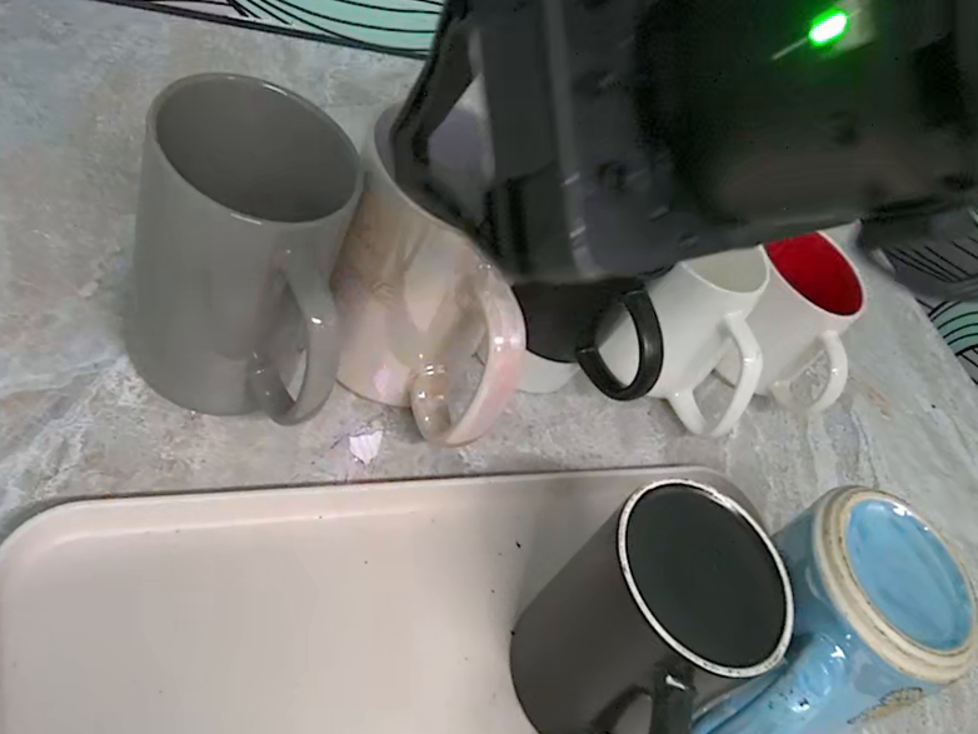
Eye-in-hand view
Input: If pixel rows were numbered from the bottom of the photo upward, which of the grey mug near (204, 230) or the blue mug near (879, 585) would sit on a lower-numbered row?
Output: the blue mug
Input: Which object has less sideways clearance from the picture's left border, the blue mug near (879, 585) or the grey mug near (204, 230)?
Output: the grey mug
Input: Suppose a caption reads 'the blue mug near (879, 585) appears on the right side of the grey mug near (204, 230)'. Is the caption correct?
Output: yes
